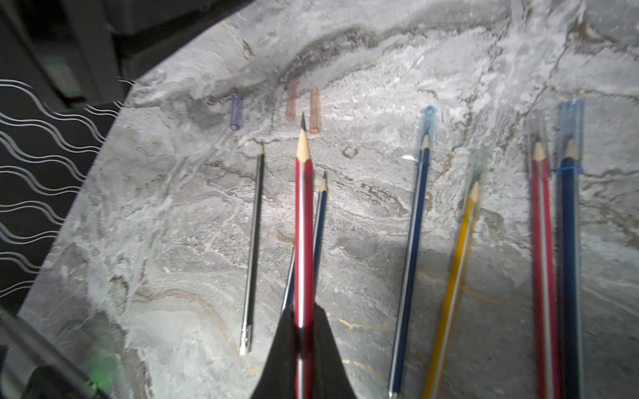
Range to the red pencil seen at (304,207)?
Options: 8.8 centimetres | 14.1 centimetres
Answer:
8.8 centimetres
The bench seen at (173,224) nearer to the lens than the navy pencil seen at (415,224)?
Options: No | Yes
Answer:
No
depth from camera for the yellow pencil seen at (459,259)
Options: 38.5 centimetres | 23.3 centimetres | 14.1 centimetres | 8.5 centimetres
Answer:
14.1 centimetres
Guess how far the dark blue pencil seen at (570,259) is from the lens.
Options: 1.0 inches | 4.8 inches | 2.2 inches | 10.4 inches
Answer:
4.8 inches
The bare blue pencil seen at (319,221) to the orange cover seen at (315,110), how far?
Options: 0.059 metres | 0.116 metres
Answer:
0.116 metres
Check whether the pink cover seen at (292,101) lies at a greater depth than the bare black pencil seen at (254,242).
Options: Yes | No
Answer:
Yes
